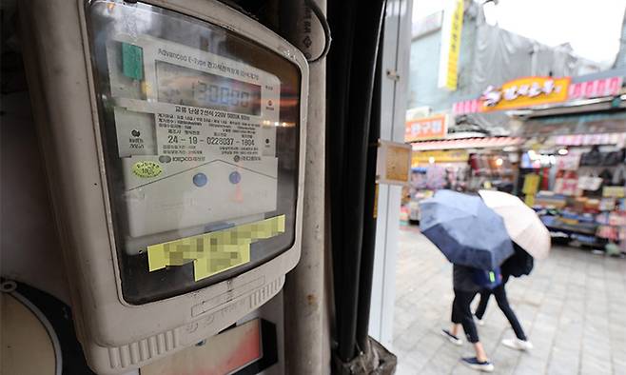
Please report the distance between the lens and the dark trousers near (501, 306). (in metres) The estimated depth of the dark trousers near (501, 306) from the camera is 3.484 m.
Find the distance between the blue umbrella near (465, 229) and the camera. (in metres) The estimated depth of the blue umbrella near (465, 229) from the camera is 2.969 m.
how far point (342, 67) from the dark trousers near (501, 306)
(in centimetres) Measured point to point, point (342, 67) and the dark trousers near (501, 306) are 325.5 cm apart.
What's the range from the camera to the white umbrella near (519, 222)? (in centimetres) The white umbrella near (519, 222) is at a depth of 295.7 cm.
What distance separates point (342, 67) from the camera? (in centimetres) In this image, the depth of point (342, 67) is roughly 132.8 cm.
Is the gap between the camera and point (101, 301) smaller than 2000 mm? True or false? True
